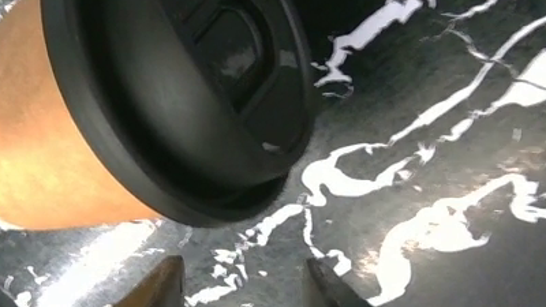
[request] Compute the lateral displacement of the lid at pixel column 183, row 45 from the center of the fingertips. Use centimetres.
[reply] For the lid at pixel column 183, row 45: 1.1 centimetres to the left.
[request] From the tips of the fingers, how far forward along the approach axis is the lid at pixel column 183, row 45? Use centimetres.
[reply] The lid at pixel column 183, row 45 is 1.2 centimetres ahead.
